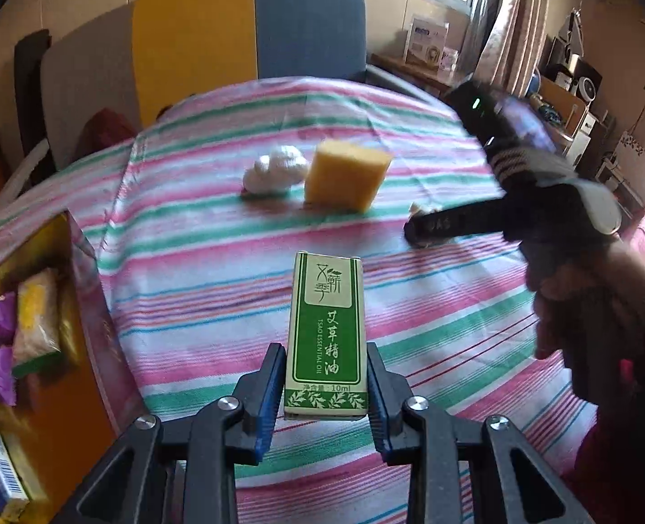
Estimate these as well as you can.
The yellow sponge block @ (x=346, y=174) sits 24.1 cm from the camera.
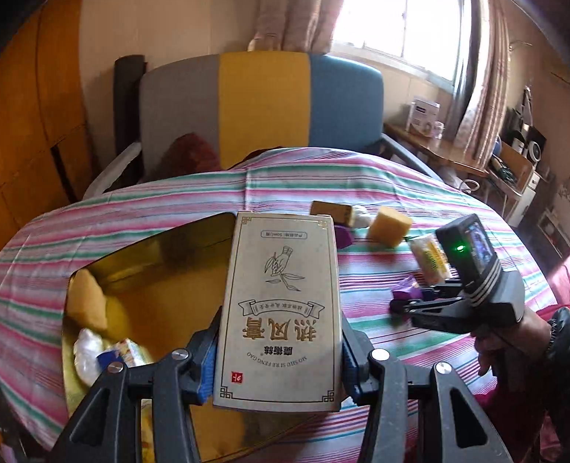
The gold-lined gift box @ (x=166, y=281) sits 28.1 cm from the camera.
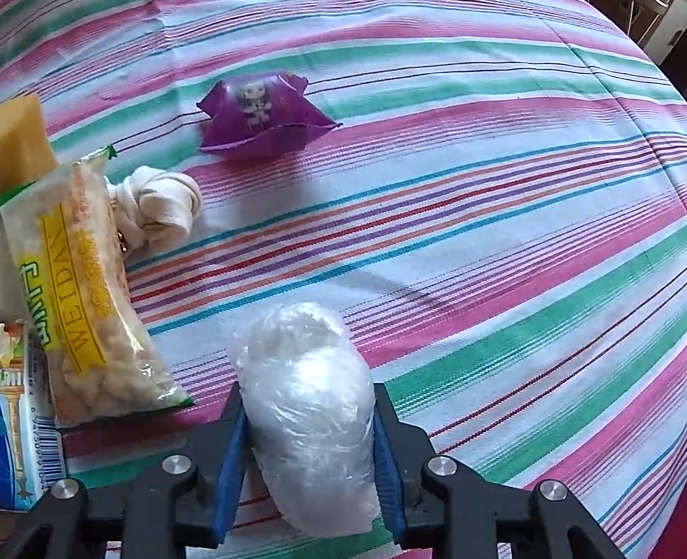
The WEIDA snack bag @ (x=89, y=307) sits 10.1 cm from the camera.
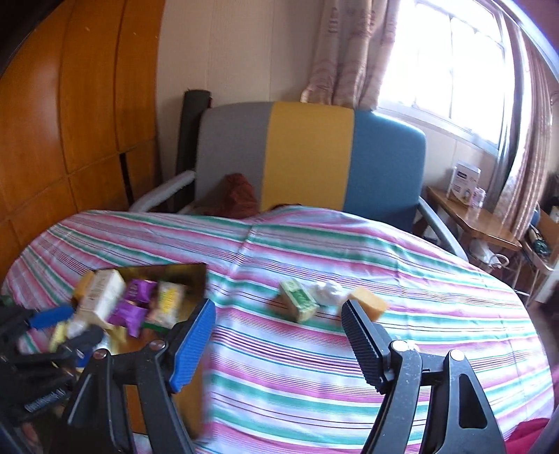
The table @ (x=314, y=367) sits 26.2 cm from the camera.
